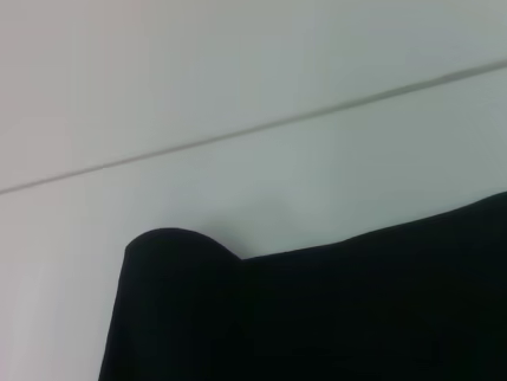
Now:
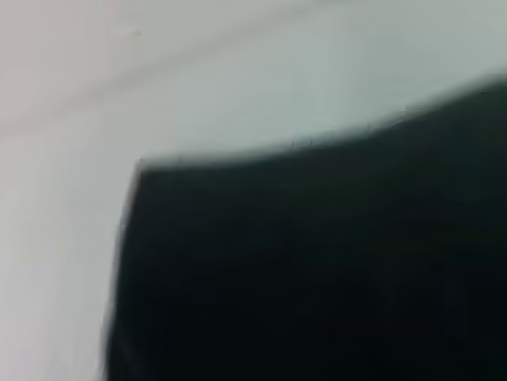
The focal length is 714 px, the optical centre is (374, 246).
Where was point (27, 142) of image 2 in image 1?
[51, 213]
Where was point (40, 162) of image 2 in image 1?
[64, 236]
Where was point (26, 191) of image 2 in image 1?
[45, 265]
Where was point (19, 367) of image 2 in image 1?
out of view
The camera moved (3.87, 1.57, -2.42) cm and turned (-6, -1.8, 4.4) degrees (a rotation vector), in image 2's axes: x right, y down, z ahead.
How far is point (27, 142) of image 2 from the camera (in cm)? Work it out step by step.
Same point in image 1: (51, 213)
Lens distortion: small
Without the rotation = (51, 213) rotated by (6, 1.8, -4.4) degrees = (71, 163)
Shift in x = 71 − 27 = 44 px
Pixels from centre = 71 − 374 = -303 px
Depth = (focal length × move right − pixels from centre × move ahead) ÷ shift = (714 × 3.87 − (-303) × (-2.42)) ÷ 44 = (2763.18 − 733.26) ÷ 44 = 2029.92 ÷ 44 = 46.1 cm
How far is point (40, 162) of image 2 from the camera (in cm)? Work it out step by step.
Same point in image 1: (64, 236)
Lens distortion: small
Without the rotation = (64, 236) rotated by (6, 1.8, -4.4) degrees = (86, 184)
Shift in x = 86 − 40 = 46 px
Pixels from centre = 86 − 374 = -288 px
Depth = (focal length × move right − pixels from centre × move ahead) ÷ shift = (714 × 3.87 − (-288) × (-2.42)) ÷ 46 = (2763.18 − 696.96) ÷ 46 = 2066.22 ÷ 46 = 44.9 cm
